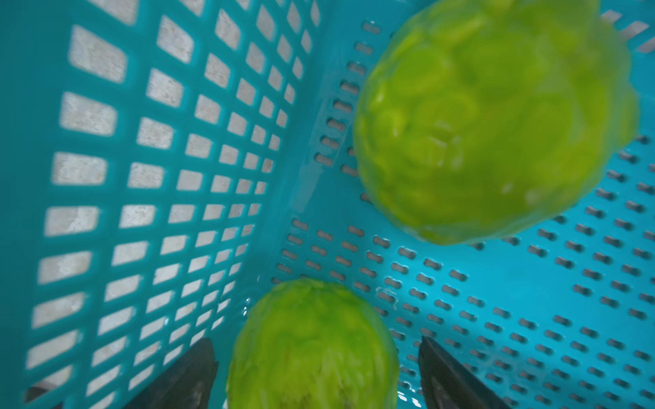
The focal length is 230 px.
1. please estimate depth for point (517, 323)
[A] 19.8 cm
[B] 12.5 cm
[B] 12.5 cm
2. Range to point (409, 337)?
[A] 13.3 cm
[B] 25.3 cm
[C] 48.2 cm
[A] 13.3 cm
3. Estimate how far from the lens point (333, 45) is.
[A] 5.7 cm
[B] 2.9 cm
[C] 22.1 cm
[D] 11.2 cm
[D] 11.2 cm
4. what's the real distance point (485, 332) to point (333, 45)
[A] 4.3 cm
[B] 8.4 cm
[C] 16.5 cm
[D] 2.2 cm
[C] 16.5 cm
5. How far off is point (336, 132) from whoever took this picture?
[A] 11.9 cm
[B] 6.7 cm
[A] 11.9 cm
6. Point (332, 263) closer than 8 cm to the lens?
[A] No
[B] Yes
[A] No
